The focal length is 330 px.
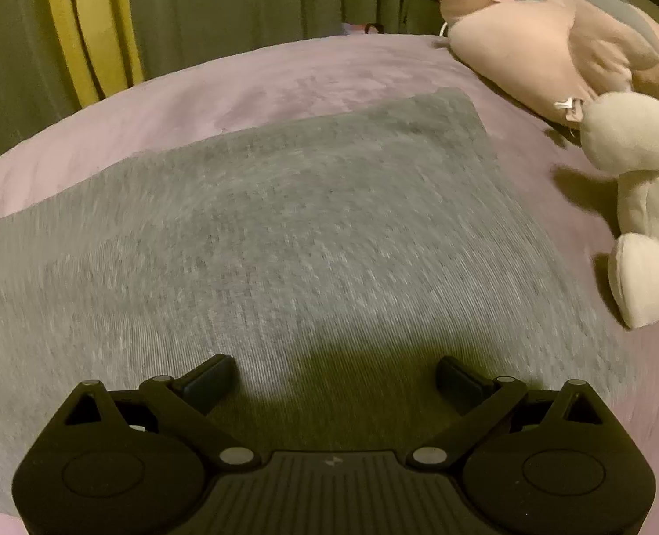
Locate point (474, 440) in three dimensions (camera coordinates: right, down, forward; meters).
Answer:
(0.031, 0.037, 0.059)

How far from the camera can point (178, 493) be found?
0.04 metres

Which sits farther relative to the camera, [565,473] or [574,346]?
[574,346]

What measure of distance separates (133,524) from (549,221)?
261mm

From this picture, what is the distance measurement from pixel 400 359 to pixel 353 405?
30 millimetres

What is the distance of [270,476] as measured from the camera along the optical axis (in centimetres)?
5.0

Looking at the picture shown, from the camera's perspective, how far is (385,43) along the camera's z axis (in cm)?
42.2

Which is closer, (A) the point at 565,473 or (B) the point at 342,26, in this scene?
(A) the point at 565,473

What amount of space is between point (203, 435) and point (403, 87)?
36.8 centimetres

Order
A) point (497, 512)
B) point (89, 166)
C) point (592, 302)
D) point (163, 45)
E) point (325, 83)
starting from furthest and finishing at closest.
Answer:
point (163, 45), point (325, 83), point (89, 166), point (592, 302), point (497, 512)

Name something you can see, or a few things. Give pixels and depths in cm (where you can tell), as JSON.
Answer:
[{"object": "pink plush toy", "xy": [549, 52], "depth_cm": 22.8}, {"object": "cream plush toy", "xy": [636, 182]}, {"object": "fabric", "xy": [285, 231]}]

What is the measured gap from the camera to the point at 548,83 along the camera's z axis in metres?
0.24

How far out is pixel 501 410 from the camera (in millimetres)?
69

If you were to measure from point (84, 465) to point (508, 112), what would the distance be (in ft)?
1.30

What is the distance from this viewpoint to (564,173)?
0.23 metres

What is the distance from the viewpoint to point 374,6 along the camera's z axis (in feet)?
2.96

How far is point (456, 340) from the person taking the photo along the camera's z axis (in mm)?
147

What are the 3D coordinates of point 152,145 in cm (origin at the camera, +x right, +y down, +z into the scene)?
(-17.1, -12.1, 27.1)
